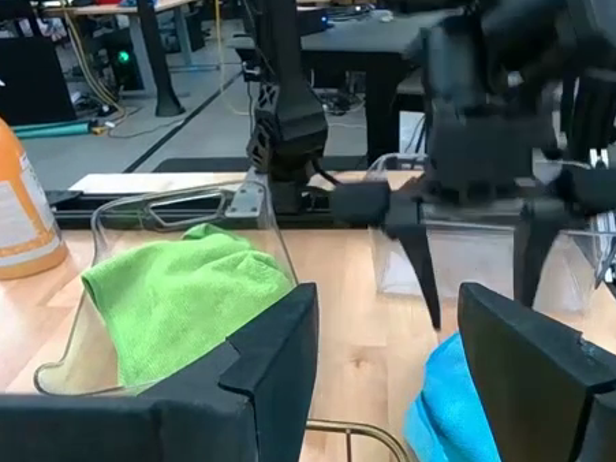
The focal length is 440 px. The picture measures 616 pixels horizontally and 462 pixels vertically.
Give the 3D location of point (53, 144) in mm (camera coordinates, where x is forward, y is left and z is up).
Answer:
(3667, 1993, 685)

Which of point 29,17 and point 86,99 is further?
point 86,99

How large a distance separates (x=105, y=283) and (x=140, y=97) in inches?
189.91

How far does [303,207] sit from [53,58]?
401.3 cm

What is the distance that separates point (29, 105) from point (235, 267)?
172.03 inches

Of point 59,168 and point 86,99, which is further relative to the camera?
point 86,99

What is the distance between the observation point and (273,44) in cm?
48.4

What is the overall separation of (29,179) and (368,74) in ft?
2.184

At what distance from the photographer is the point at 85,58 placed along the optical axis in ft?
14.115

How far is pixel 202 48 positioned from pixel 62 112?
2202mm

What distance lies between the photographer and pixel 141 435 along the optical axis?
0.035 metres

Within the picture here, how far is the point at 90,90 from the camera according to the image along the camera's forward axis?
172.24 inches

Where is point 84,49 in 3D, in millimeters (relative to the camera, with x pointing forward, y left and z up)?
(4334, 2088, 1698)

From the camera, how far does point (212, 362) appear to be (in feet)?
0.223

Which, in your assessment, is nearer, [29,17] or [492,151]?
[492,151]

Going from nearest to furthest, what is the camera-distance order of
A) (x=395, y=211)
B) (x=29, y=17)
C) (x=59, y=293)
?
(x=395, y=211)
(x=59, y=293)
(x=29, y=17)

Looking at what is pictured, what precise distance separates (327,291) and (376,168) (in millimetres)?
151

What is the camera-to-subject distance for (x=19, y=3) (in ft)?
12.219

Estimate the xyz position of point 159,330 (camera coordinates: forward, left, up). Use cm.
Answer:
(34.6, 11.2, -7.5)

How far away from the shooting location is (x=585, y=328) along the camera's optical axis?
0.396m

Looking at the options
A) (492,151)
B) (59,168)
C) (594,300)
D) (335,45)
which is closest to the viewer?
(492,151)

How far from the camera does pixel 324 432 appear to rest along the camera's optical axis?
34.1 centimetres

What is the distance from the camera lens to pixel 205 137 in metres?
3.528
